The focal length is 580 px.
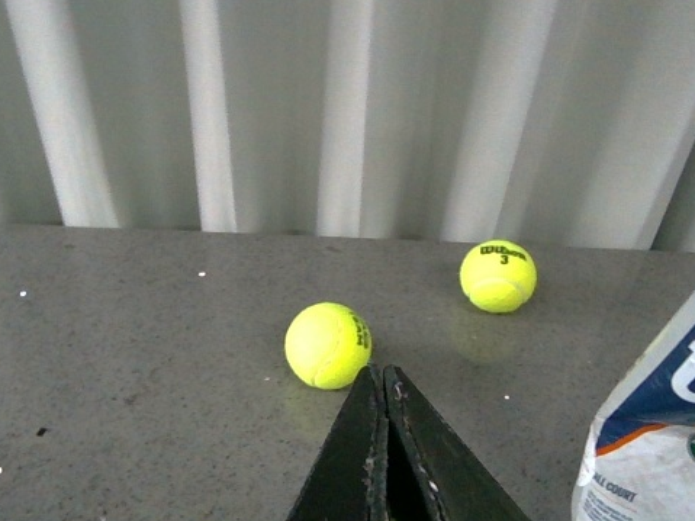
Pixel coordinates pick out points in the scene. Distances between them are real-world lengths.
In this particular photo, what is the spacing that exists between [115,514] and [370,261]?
357 millimetres

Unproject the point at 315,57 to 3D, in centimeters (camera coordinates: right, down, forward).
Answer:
(-3.2, -19.8, 56.5)

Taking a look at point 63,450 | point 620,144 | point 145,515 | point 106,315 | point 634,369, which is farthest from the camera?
point 620,144

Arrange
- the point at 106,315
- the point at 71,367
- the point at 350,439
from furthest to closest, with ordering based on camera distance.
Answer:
the point at 106,315 → the point at 71,367 → the point at 350,439

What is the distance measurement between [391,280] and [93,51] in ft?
1.195

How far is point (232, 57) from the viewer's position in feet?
1.746

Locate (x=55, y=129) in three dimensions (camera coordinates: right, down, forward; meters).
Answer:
(-0.293, -0.131, 0.566)

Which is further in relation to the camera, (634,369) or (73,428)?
(73,428)

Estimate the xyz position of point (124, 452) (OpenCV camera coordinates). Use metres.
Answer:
(-0.157, 0.134, 0.395)

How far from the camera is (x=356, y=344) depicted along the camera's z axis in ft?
1.426

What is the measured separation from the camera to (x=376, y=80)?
0.553m

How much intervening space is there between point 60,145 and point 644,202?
625 millimetres

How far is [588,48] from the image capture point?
1.858 feet

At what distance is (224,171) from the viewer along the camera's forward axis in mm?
603

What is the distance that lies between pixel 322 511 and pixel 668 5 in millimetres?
619

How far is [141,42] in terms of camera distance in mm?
559

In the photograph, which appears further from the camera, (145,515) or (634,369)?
(145,515)

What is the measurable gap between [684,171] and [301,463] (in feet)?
1.761

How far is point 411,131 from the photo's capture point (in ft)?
1.991

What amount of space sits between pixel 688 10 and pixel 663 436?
42.4 cm

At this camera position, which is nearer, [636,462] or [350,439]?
[350,439]

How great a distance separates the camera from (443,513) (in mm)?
67

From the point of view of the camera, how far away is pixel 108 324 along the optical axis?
0.505 meters
